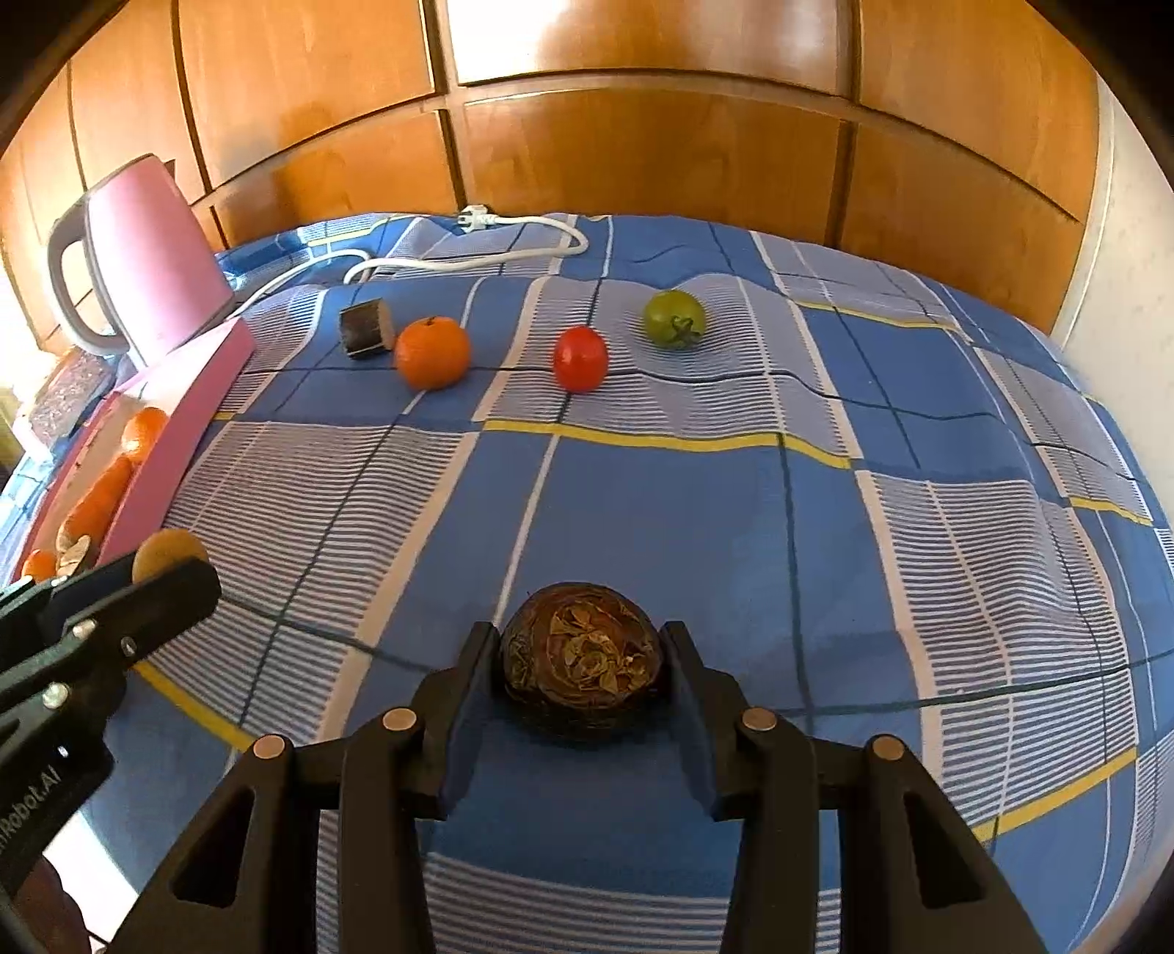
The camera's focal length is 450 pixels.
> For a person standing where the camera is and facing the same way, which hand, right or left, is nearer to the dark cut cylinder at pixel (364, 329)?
left
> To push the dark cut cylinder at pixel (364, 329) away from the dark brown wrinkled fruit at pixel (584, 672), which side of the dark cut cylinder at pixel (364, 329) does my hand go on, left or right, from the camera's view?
right
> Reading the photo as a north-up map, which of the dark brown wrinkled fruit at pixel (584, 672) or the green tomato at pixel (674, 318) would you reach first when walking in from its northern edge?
the green tomato
